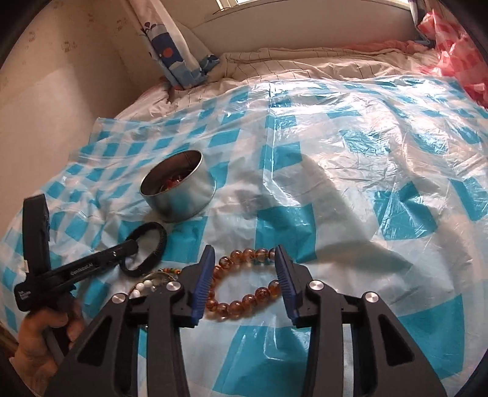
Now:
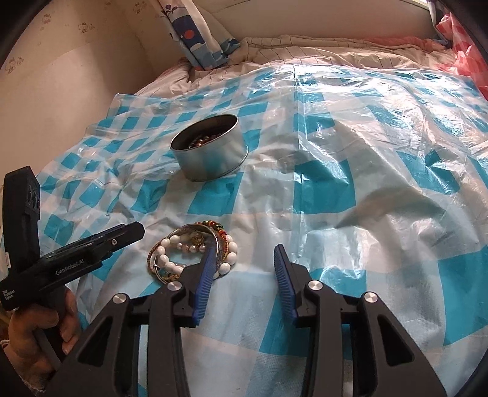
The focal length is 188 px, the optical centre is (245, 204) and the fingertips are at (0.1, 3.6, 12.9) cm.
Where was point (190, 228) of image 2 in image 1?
[160, 274]
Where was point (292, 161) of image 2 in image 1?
[254, 206]
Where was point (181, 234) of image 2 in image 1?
[153, 278]
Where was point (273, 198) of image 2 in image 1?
[235, 248]
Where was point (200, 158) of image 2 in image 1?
[168, 201]
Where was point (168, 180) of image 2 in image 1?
[142, 221]
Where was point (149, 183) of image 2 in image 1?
[126, 225]
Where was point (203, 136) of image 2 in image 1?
[172, 175]
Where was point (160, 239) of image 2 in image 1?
[135, 283]
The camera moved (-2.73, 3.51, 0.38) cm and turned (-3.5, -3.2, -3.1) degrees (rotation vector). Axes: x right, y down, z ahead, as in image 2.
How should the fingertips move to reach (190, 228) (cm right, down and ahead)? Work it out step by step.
Match in image 1: (160, 274)
Lens distortion: too large to triangulate
Estimated depth: about 17.1 cm
Right of the camera = (x - centre x) * depth / focal length = (190 - 245) * 17.1 / 188 = -5.0 cm
Down from the camera = (y - centre y) * depth / focal length = (228 - 204) * 17.1 / 188 = 2.2 cm
Offset = (right, down, depth) - fingertips = (-5.0, 2.2, 17.1) - (0.1, 3.6, 12.9) = (-5.1, -1.4, 4.2) cm
Between the fingers? no
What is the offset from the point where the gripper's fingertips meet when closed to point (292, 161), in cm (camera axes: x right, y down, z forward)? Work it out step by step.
Match in image 1: (254, 206)
Lens distortion: small
Without the rotation = (254, 206) rotated by (3.5, 3.2, 3.1) degrees = (265, 195)
Shift in y = 195 - 161 = 34 px
Pixels from centre = 195 - 204 = -9 px
Depth = (focal length * move down - pixels from centre * move ahead) / shift = (188 * 3.51 - (-9) * 0.38) / 34 = (659.88 - (-3.42)) / 34 = 663.3 / 34 = 19.5 cm
Right of the camera: about 5.1 cm
Down from the camera: about -4.6 cm
Offset = (right, down, depth) - fingertips = (5.1, -4.6, 19.5) - (0.1, 3.6, 12.9) = (5.0, -8.2, 6.6) cm
Between the fingers? no
